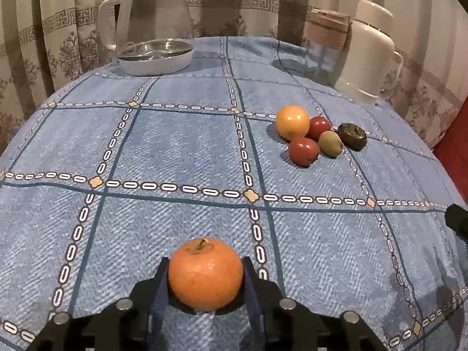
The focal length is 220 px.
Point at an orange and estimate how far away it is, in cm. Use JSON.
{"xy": [206, 274], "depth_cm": 9.5}
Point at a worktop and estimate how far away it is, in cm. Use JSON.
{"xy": [172, 150], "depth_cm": 19.4}
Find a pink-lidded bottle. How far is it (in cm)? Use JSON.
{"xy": [326, 41], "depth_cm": 28.3}
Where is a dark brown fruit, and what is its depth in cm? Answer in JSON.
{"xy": [353, 136], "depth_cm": 21.2}
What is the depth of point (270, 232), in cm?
14.7
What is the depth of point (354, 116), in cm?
27.4
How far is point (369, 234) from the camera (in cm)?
14.7
